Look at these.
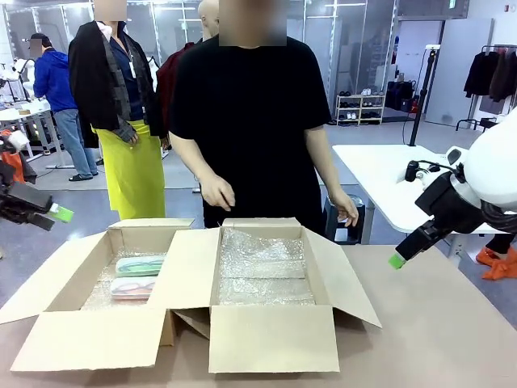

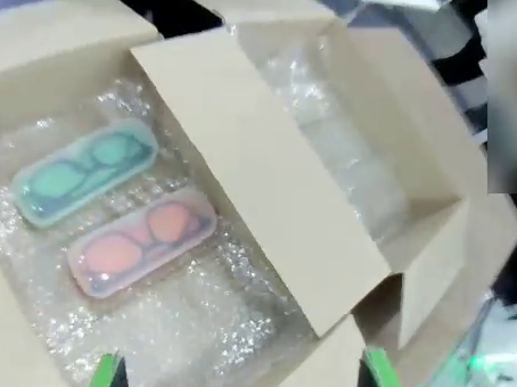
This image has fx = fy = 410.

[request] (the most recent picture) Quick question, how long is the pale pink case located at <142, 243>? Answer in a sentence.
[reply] My estimate is 0.165 meters.
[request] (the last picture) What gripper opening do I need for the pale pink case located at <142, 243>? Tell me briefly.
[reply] 0.066 meters
